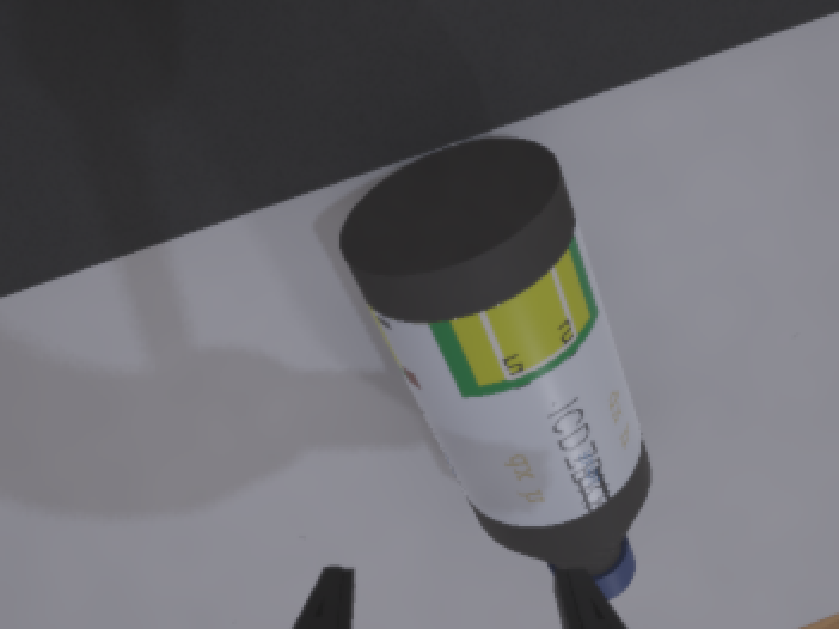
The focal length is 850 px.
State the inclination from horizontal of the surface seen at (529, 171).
Roughly 90°.

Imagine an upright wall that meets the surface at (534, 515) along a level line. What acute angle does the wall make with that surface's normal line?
Roughly 14°.

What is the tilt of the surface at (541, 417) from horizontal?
Roughly 11°.

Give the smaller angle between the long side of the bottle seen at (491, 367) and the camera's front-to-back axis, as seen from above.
Roughly 17°.

